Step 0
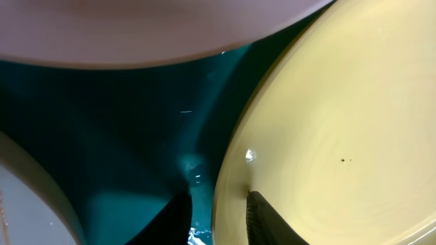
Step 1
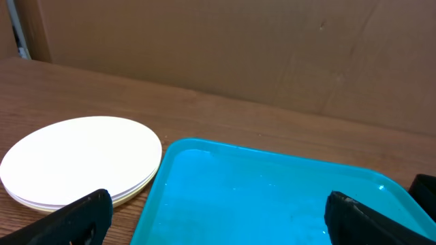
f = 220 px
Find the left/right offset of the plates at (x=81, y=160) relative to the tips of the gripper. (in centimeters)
Left by 19.6 centimetres.
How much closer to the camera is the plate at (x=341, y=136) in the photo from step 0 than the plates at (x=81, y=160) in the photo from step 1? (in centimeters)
22.1 centimetres.
